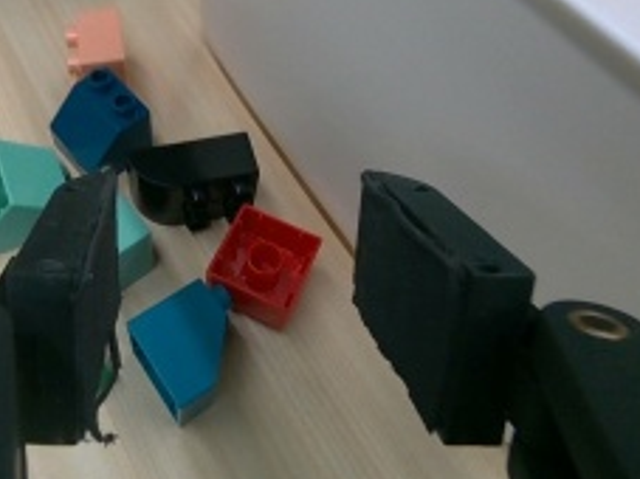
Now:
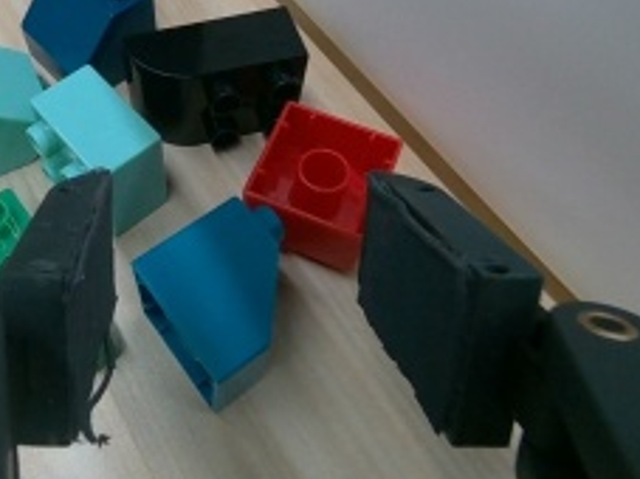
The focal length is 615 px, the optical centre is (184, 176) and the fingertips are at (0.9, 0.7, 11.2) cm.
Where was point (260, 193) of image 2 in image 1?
[218, 273]
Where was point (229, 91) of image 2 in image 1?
[201, 196]
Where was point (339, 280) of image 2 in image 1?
[275, 334]
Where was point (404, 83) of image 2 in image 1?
[327, 197]
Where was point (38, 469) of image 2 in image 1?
[45, 469]
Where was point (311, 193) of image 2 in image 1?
[255, 274]
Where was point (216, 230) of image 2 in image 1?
[186, 301]
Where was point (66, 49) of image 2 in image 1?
[83, 148]
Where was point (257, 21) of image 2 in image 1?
[226, 142]
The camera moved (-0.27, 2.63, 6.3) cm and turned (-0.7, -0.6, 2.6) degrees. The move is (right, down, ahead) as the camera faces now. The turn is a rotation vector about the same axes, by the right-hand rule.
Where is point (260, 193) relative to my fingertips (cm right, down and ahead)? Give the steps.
In image 1: (218, 273)
Lens distortion: small
With the camera's turn undone = (218, 273) rotated by (0.7, 0.6, -2.6) degrees = (229, 264)
Disparity in y = 264 − 193 = 71 px
Pixels from centre = 264 − 176 = 88 px
Depth = (focal length × move down − pixels from centre × move ahead) / disparity = (615 × 2.63 − 88 × 6.3) / 71 = (1617.45 − 554.4) / 71 = 1063.05 / 71 = 15.0 cm
Right of the camera = (x − centre x) × depth / focal length = (260 − 184) × 15.0 / 615 = 1.9 cm
Down from the camera = (y − centre y) × depth / focal length = (193 − 176) × 15.0 / 615 = 0.4 cm
Offset = (right, down, depth) − fingertips = (1.9, 0.4, 15.0) − (0.9, 0.7, 11.2) = (1.0, -0.3, 3.8) cm
Between the fingers? no
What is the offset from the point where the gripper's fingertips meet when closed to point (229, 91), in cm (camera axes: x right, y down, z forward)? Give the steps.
In image 1: (201, 196)
Lens distortion: small
With the camera's turn undone = (201, 196) rotated by (0.7, 0.6, -2.6) degrees = (208, 188)
Disparity in y = 188 − 91 = 97 px
Pixels from centre = 188 − 176 = 12 px
Depth = (focal length × move down − pixels from centre × move ahead) / disparity = (615 × 2.63 − 12 × 6.3) / 97 = (1617.45 − 75.6) / 97 = 1541.85 / 97 = 15.9 cm
Right of the camera = (x − centre x) × depth / focal length = (229 − 184) × 15.9 / 615 = 1.2 cm
Down from the camera = (y − centre y) × depth / focal length = (91 − 176) × 15.9 / 615 = -2.2 cm
Offset = (right, down, depth) − fingertips = (1.2, -2.2, 15.9) − (0.9, 0.7, 11.2) = (0.3, -2.9, 4.7) cm
Between the fingers? no
